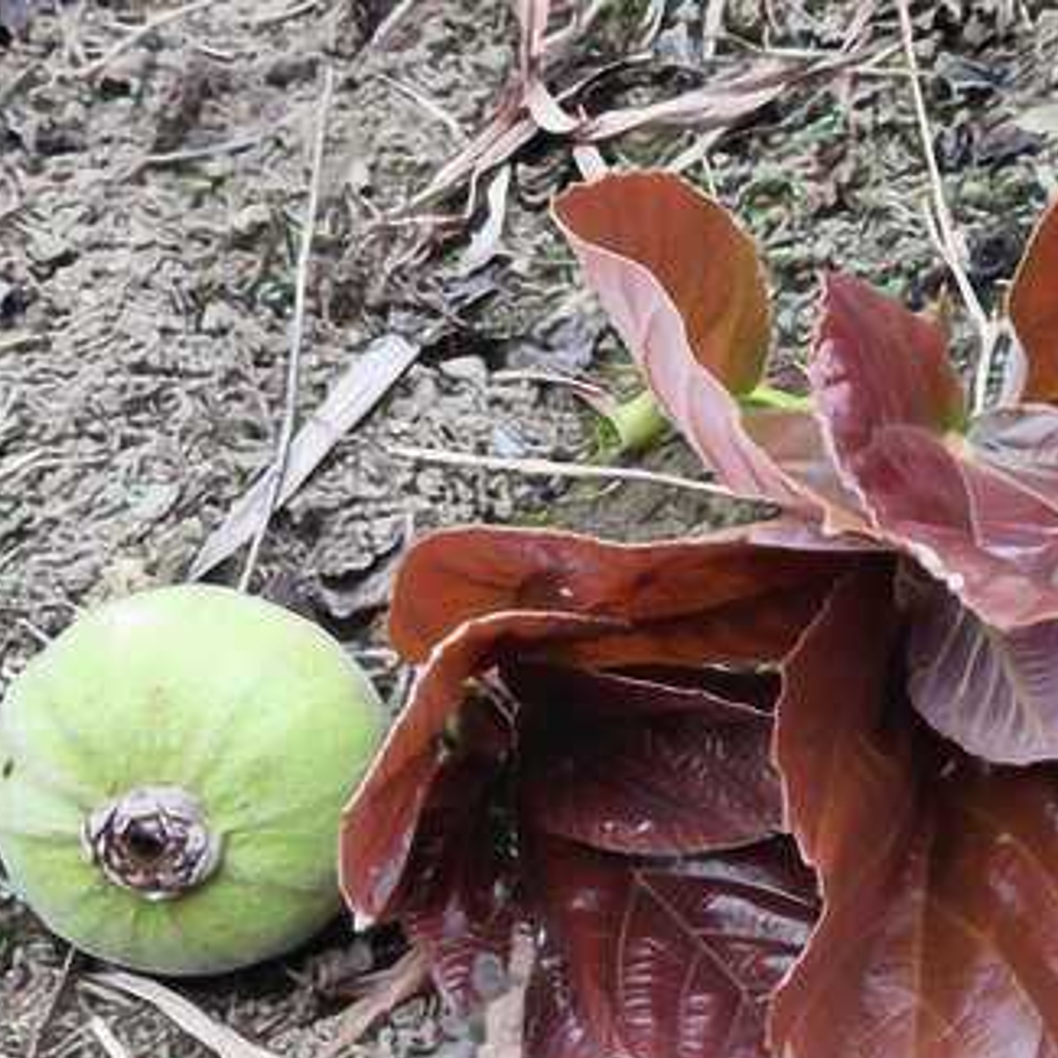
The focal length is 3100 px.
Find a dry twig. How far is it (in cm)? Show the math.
Location: (297, 327)
Opposite edges: (245, 587), (330, 66)
Apparent size = √((330 - 245)² + (587 - 66)²) = 528 px
True size ≈ 7.9 cm
Distance from the camera = focal length · true size / apparent size = 3100 · 7.9 / 528 = 46.4 cm
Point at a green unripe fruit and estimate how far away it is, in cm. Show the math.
Location: (180, 779)
Opposite edges: (60, 932), (304, 620)
Apparent size = √((304 - 60)² + (932 - 620)²) = 396 px
True size ≈ 4.9 cm
Distance from the camera = focal length · true size / apparent size = 3100 · 4.9 / 396 = 38.4 cm
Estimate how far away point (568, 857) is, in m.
0.386
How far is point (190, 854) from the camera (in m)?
0.373
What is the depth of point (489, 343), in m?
0.466
